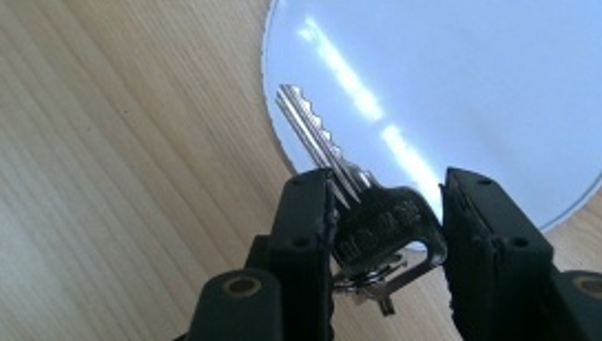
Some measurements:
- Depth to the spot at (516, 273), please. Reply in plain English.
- From the viewpoint of this photo, the spot at (516, 273) is 7.1cm away.
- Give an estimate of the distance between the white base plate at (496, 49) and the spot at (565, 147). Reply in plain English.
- The segment joining the white base plate at (496, 49) and the spot at (565, 147) has a length of 5.4cm.
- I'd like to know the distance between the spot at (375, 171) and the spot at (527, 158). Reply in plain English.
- The 3D distance between the spot at (375, 171) and the spot at (527, 158) comes to 6.9cm.
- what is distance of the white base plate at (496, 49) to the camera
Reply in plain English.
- The camera is separated from the white base plate at (496, 49) by 21.2cm.
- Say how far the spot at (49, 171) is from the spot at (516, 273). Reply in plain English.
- The Euclidean distance from the spot at (49, 171) to the spot at (516, 273) measures 21.4cm.
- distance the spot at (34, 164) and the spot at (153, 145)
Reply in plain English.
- The 3D distance between the spot at (34, 164) and the spot at (153, 145) comes to 5.4cm.
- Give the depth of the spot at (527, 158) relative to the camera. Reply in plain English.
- Judging by eye, the spot at (527, 158) is 20.6cm from the camera.
